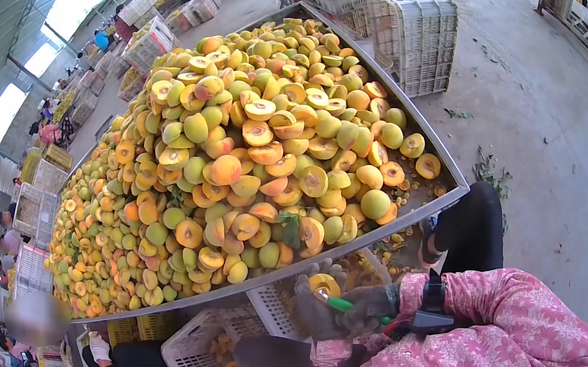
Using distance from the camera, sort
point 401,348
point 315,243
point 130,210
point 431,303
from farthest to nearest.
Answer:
point 130,210 > point 315,243 > point 431,303 > point 401,348

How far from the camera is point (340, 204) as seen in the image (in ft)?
1.668

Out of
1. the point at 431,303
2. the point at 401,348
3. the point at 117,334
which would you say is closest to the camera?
the point at 401,348

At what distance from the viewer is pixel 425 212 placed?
0.432 metres

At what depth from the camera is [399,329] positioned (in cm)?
36.3

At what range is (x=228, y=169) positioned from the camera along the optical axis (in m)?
0.452

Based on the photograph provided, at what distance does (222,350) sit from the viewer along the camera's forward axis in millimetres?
799

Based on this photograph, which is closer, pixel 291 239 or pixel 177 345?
pixel 291 239

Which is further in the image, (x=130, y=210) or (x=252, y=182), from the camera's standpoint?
(x=130, y=210)

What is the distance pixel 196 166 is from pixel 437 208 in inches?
20.37

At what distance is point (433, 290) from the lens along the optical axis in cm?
30.3

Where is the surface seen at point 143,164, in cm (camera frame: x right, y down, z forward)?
(-41.0, -5.5, 56.2)

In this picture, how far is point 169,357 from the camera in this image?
627 mm

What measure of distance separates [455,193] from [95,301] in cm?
128.0

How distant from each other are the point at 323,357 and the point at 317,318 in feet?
0.247

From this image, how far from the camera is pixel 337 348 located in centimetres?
33.4

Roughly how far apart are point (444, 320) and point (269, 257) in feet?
1.256

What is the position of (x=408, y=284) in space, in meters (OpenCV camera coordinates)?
(0.185, 0.161, 0.330)

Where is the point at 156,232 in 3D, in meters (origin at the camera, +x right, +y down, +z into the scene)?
(-0.386, 0.136, 0.585)

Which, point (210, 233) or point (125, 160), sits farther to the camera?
point (125, 160)

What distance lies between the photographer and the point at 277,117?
0.479 metres

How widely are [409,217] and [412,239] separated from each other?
0.455 meters

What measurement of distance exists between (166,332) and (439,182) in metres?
1.270
